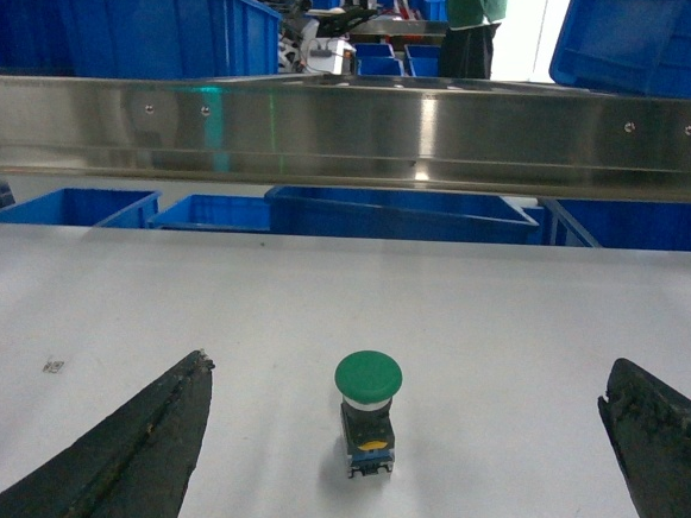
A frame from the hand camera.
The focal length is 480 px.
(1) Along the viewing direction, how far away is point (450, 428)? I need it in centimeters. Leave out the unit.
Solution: 32.8
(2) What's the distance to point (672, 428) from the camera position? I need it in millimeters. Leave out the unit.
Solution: 77
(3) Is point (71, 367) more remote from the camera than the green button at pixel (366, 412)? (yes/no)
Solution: yes
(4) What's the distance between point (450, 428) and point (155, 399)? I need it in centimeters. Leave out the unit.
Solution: 28.4
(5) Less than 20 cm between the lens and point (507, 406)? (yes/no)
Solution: no
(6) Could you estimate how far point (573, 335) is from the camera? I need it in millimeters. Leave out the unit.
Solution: 417
